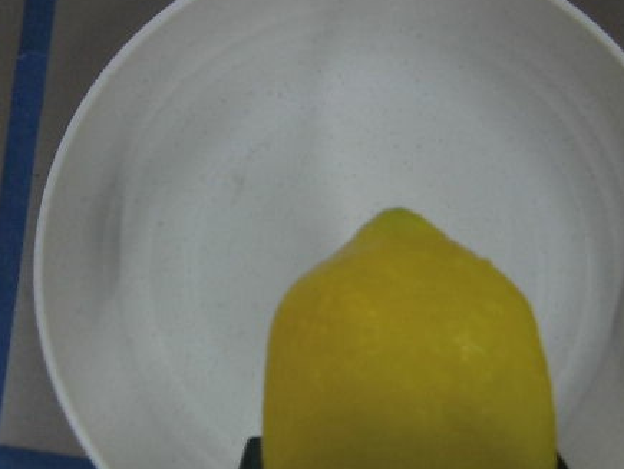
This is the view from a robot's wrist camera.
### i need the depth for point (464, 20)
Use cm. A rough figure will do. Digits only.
20

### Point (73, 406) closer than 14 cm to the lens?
No

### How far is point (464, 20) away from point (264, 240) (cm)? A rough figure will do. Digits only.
9

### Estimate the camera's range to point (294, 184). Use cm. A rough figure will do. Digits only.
22

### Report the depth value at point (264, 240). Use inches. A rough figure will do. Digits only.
9

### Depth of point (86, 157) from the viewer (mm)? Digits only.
201

